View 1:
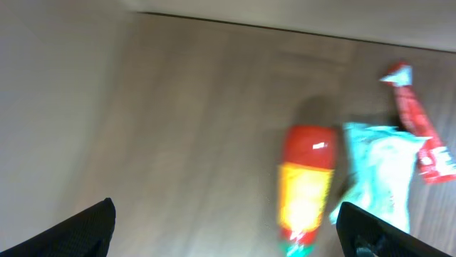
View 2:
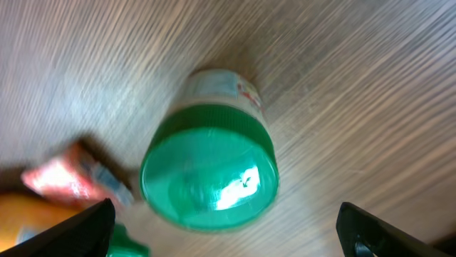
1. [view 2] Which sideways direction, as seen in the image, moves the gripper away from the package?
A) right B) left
A) right
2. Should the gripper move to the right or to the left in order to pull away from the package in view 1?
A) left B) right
A) left
